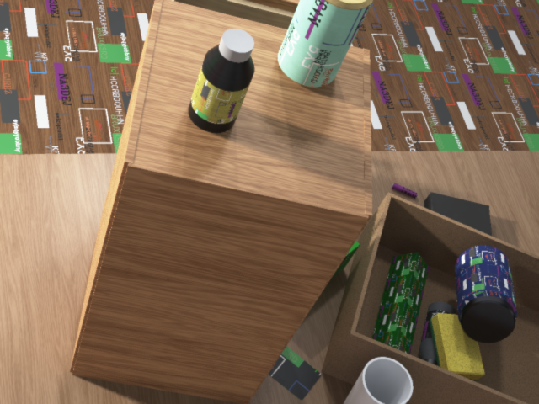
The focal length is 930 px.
In the comparison between the bottle at <222, 82> and the box at <401, 301>, the closer to the camera is the bottle.
In camera coordinates, the card at <294, 374> has a depth of 1.31 metres.
By my estimate, point <372, 93> is 2.82 metres from the camera.
Of point <258, 337> and the jar at <485, 295>, the lower depth value goes to point <258, 337>.
The depth at point <248, 329> is 1.09 metres.
By my estimate, point <425, 317> is 1.43 metres from the camera.
Going straight from the card at <294, 374> to the bottle at <222, 82> covers 0.58 metres.
Point <373, 82> has a depth from the camera of 2.84 metres.
